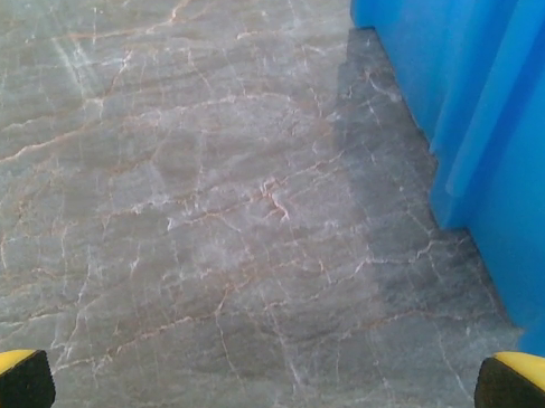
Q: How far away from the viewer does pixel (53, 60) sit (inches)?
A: about 10.3in
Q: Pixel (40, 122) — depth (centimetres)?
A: about 23.0cm
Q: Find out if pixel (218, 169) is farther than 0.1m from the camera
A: yep
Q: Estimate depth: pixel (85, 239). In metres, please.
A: about 0.183m
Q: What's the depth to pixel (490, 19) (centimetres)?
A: about 11.6cm
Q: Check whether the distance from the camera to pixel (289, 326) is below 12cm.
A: nope
